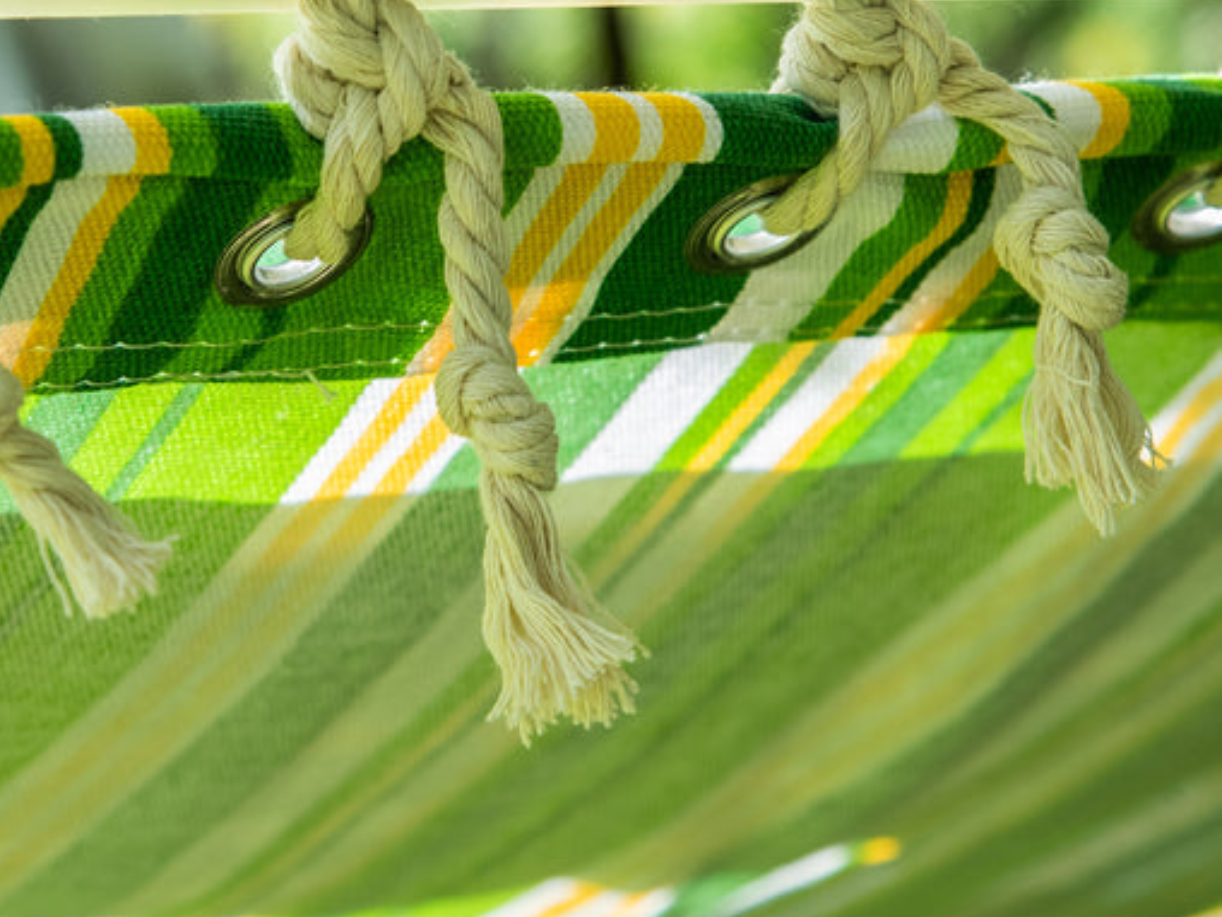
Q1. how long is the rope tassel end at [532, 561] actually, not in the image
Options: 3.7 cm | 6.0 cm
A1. 6.0 cm

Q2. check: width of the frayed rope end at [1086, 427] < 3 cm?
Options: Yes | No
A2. Yes

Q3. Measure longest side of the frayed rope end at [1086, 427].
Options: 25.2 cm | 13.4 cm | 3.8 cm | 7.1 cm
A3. 3.8 cm

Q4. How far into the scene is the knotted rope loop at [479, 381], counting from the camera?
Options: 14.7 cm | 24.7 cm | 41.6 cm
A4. 41.6 cm

